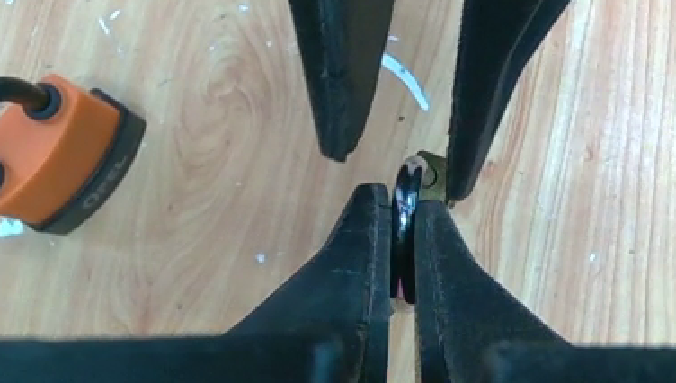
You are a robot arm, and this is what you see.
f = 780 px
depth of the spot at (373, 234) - 12 cm
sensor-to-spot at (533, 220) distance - 24 cm
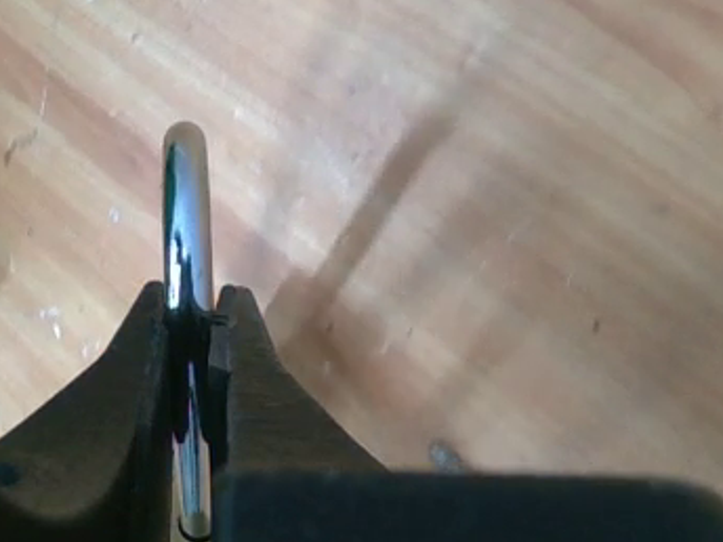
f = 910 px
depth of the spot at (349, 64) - 20 cm
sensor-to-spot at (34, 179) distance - 24 cm
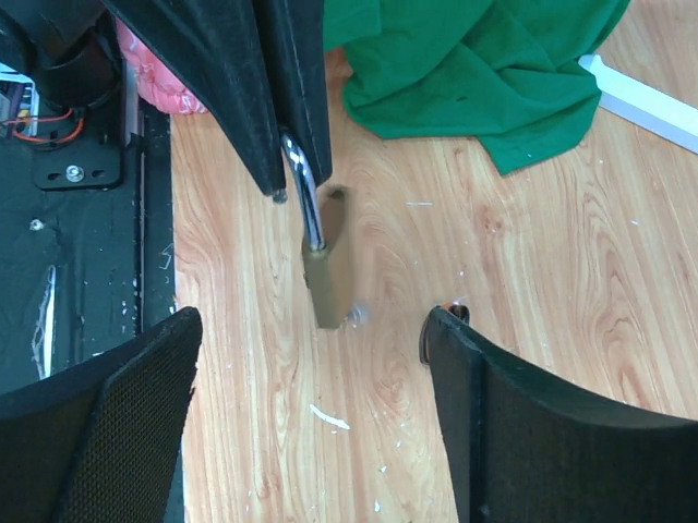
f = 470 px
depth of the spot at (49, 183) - 37 cm
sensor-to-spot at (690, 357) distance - 40 cm
